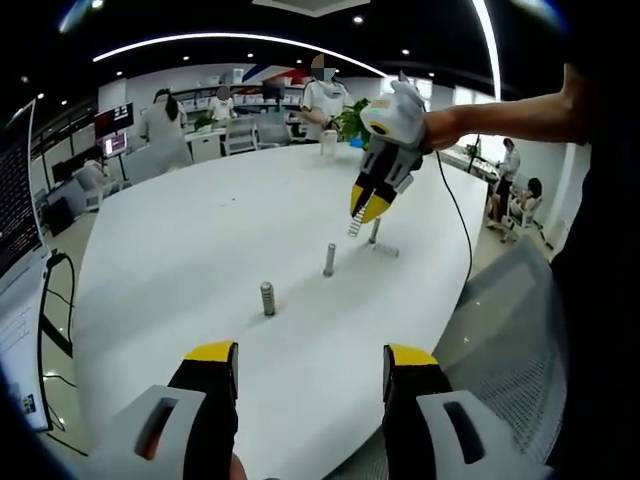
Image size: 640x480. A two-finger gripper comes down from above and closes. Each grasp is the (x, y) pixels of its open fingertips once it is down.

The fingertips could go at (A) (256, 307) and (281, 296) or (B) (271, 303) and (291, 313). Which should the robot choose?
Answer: A

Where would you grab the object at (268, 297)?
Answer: [[254, 303], [282, 299]]

